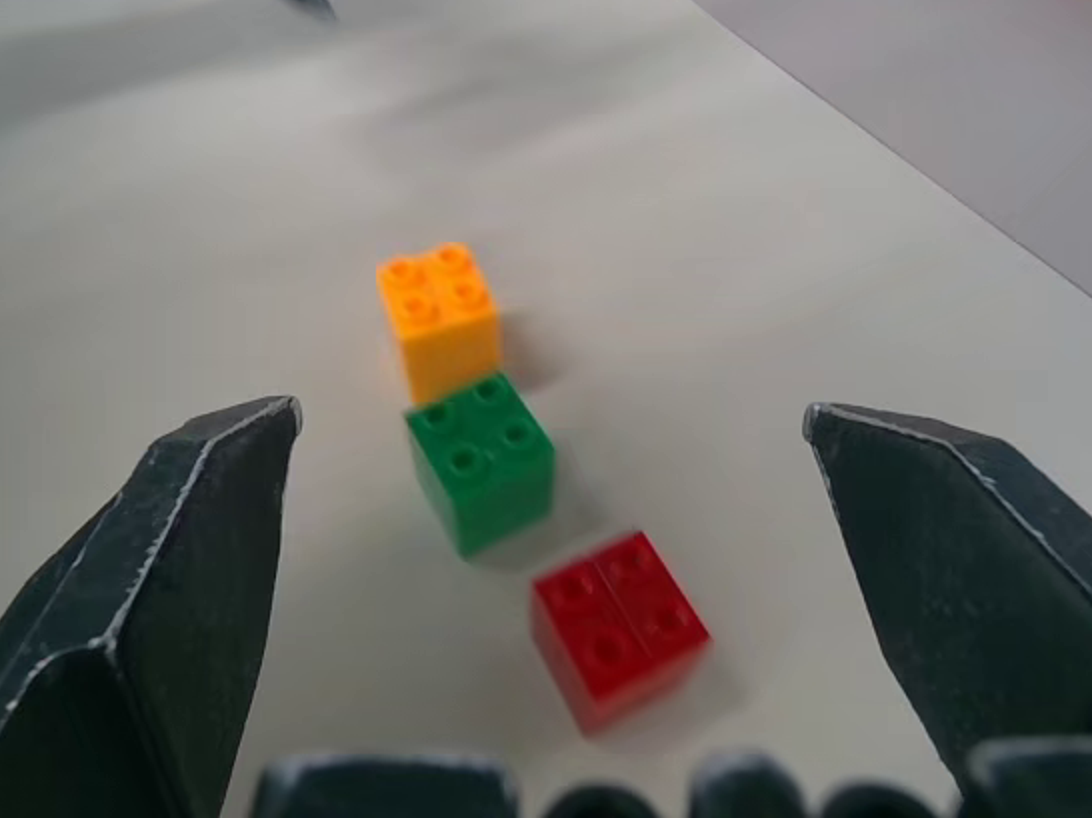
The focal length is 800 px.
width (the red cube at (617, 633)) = 36mm
